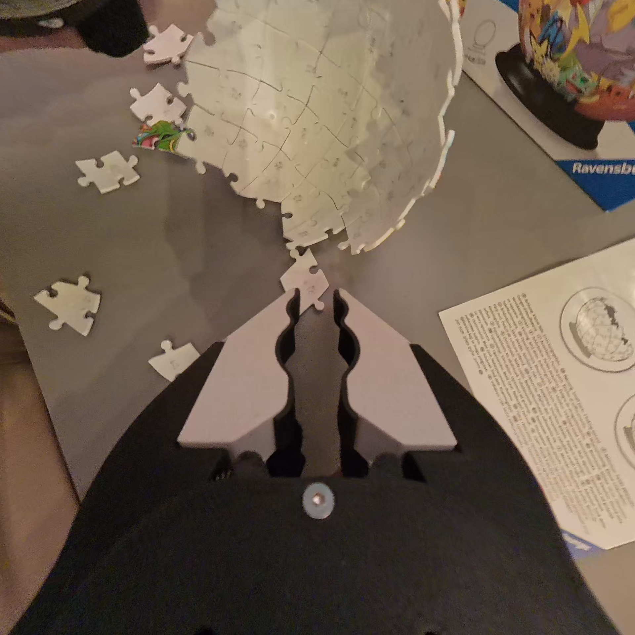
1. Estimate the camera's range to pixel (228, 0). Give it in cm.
12
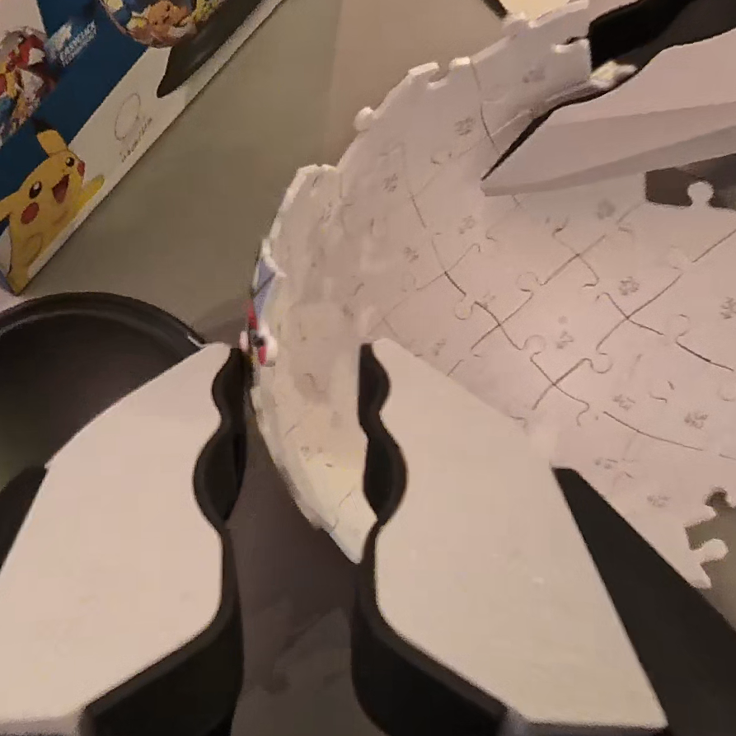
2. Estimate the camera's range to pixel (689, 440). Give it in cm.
18
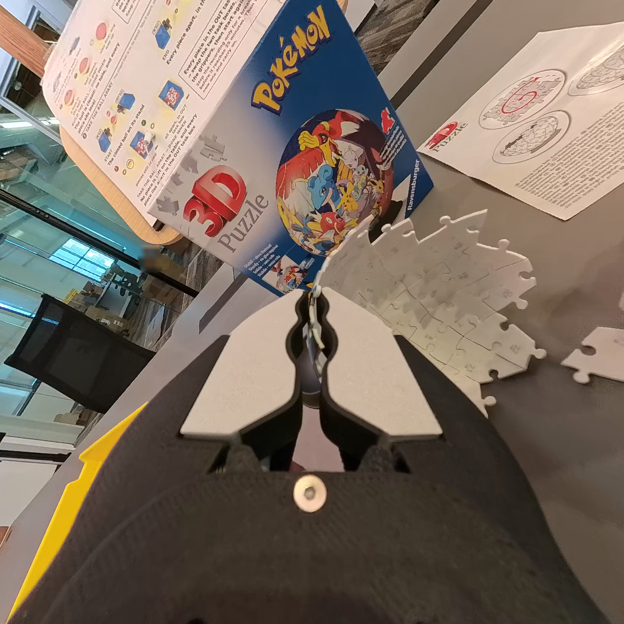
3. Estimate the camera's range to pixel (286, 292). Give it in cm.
26
